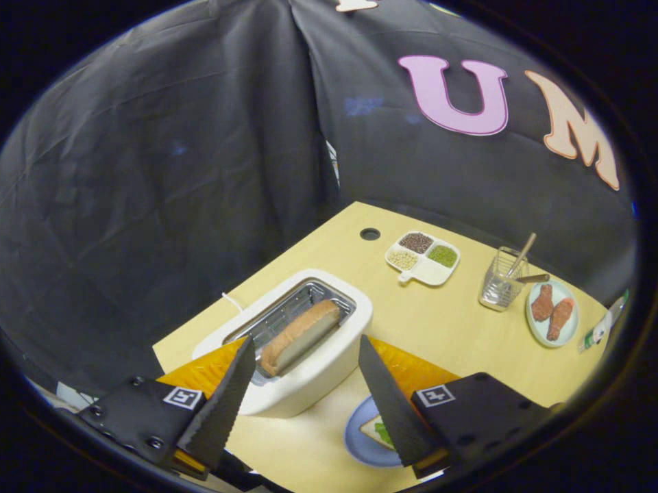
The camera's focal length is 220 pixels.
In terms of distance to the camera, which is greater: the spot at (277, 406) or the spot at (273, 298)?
spot at (273, 298)
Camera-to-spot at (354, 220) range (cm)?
67
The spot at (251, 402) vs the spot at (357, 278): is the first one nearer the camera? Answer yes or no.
Yes.
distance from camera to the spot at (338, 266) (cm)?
52
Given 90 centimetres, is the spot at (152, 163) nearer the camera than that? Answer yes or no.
Yes.
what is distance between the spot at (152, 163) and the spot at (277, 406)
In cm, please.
61
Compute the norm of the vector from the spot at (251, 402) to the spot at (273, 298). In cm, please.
14
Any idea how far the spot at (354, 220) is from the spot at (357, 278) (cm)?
26
